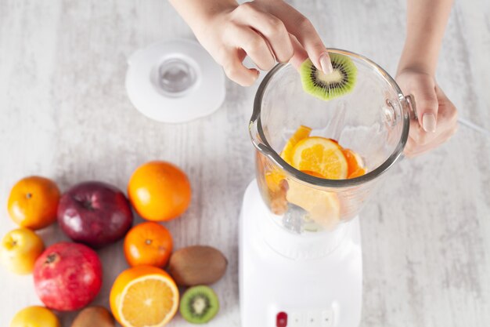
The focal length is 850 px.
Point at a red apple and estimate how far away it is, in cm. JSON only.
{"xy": [95, 213], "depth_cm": 99.7}
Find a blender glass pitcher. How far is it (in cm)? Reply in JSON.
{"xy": [332, 120], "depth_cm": 93.3}
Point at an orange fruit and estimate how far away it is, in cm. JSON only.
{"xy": [159, 191], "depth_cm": 99.7}
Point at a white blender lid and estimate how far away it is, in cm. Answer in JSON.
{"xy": [174, 81], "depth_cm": 112.2}
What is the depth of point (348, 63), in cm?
84.2
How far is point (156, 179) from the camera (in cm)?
100.2
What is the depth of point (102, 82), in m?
1.126
